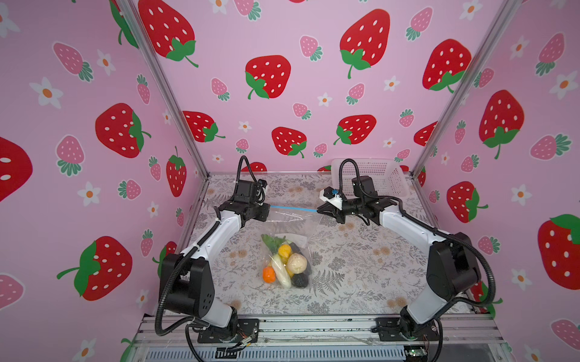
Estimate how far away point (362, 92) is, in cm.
93.3
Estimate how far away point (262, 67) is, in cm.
86.1
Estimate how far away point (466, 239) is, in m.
0.483
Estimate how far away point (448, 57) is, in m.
0.831
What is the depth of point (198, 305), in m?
0.440
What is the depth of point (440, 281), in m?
0.480
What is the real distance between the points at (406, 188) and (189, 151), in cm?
107.9
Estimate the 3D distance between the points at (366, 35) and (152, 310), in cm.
128.6
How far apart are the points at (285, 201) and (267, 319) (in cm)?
52.8
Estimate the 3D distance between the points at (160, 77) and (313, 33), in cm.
59.6
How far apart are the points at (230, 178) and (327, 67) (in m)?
0.737
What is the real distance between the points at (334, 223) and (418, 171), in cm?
60.9
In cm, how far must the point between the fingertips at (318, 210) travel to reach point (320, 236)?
20.2
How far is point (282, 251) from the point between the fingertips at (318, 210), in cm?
20.8
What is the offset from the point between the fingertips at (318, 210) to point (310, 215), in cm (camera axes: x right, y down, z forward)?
-1.6, 4.3, 22.2
